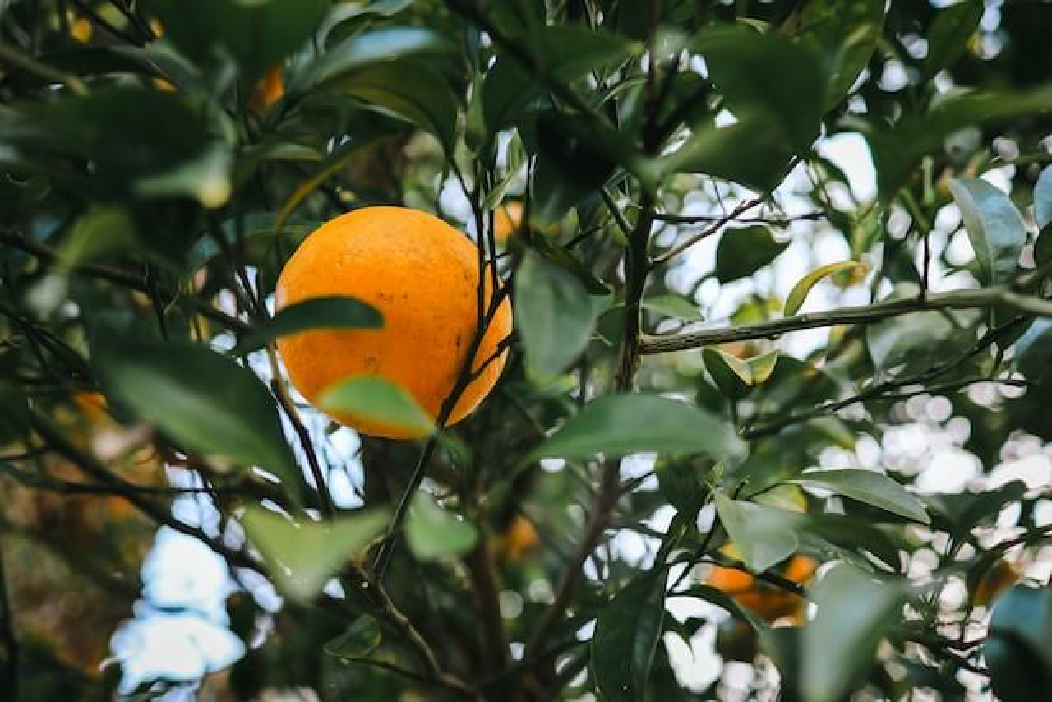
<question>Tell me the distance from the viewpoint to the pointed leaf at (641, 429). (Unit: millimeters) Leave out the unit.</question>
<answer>418</answer>
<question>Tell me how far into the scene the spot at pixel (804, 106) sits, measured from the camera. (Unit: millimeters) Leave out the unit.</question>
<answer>397</answer>
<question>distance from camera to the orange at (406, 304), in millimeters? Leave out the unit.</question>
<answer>526</answer>
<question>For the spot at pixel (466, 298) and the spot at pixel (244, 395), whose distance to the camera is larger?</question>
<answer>spot at pixel (466, 298)</answer>
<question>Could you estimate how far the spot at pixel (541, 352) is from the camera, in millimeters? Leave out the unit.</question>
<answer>414</answer>
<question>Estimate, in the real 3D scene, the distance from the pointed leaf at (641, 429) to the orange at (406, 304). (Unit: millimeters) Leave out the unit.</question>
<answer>137</answer>
